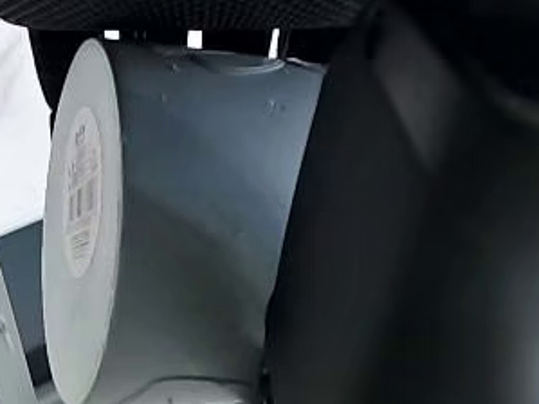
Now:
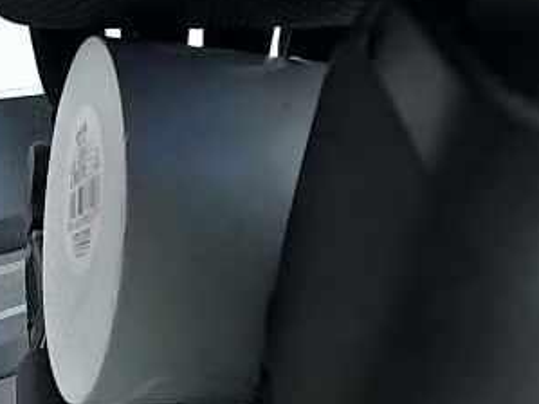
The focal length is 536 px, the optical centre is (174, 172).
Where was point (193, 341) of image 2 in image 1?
moved
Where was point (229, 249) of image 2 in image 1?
moved
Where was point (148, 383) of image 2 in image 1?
moved
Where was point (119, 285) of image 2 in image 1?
moved
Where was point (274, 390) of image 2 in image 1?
on the gripper
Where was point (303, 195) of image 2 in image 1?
on the gripper
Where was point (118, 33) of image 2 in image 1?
on the gripper
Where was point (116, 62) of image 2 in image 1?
on the gripper
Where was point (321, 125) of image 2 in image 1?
on the gripper
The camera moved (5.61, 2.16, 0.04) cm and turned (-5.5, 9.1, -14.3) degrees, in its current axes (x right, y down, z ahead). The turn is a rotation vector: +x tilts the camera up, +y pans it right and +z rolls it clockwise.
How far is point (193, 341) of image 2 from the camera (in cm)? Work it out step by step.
In image 1: it moved, so can't triangulate
Estimated depth ≈ 7.2 cm
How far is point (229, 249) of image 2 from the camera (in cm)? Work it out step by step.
In image 1: it moved, so can't triangulate
Estimated depth ≈ 7.4 cm
